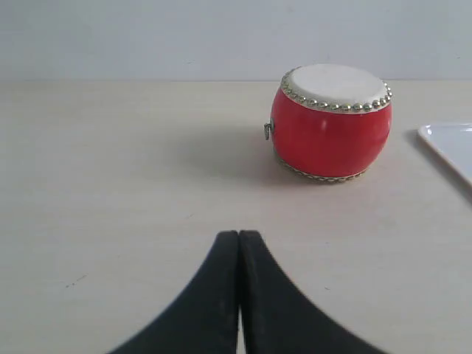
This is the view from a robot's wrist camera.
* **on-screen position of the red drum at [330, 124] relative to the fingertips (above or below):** above
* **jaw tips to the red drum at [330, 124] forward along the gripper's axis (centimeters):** 26.4
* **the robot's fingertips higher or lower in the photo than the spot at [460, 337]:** higher
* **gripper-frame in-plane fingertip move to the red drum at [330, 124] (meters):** right by 0.098; down by 0.025
